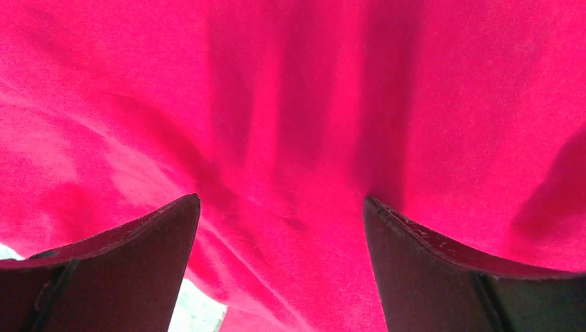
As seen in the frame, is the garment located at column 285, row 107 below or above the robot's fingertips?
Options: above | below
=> above
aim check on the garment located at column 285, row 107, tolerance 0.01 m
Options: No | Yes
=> No
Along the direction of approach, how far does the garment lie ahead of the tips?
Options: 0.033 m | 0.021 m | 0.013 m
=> 0.033 m
